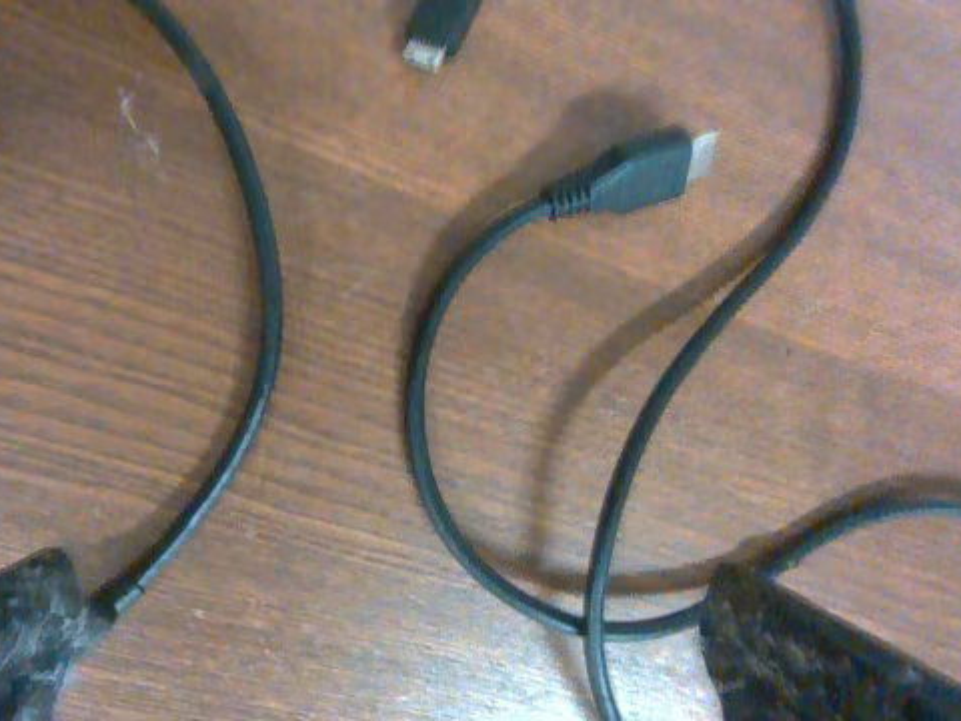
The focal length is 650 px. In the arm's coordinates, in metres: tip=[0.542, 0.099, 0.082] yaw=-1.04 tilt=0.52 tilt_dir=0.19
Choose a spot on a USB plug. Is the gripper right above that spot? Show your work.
USB plug: pixel (435, 37)
Going straight down, the gripper lands at: (341, 491)
Offset right in the picture ~ 0.023 m
Offset up in the picture ~ 0.126 m
Picture right, in the arm's axes = (cos(yaw), sin(yaw)) = (cos(-1.04), sin(-1.04)) = (0.506, -0.862)
Picture up, in the arm's axes = (-sin(yaw), cos(yaw)) = (0.862, 0.506)
Move = offset right * picture right + offset up * picture up = 0.023 * (0.506, -0.862) + 0.126 * (0.862, 0.506) = (0.120, 0.044) m
New position = tip + move = (0.542, 0.099) + (0.120, 0.044) = (0.662, 0.143) m
Distance to move = sqrt(0.120**2 + 0.044**2) = 0.128 m
Lined up (within 0.02 m)? 0.128 >= 0.02, so no
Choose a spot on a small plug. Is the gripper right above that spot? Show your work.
Small plug: pixel (645, 171)
Going straight down, the gripper lands at: (341, 491)
Offset right in the picture ~ 0.085 m
Offset up in the picture ~ 0.092 m
Picture right, in the arm's axes = (cos(yaw), sin(yaw)) = (cos(-1.04), sin(-1.04)) = (0.506, -0.862)
Picture up, in the arm's axes = (-sin(yaw), cos(yaw)) = (0.862, 0.506)
Move = offset right * picture right + offset up * picture up = 0.085 * (0.506, -0.862) + 0.092 * (0.862, 0.506) = (0.122, -0.027) m
New position = tip + move = (0.542, 0.099) + (0.122, -0.027) = (0.664, 0.072) m
Distance to move = sqrt(0.122**2 + (-0.027)**2) = 0.125 m
Lined up (within 0.02 m)? 0.125 >= 0.02, so no
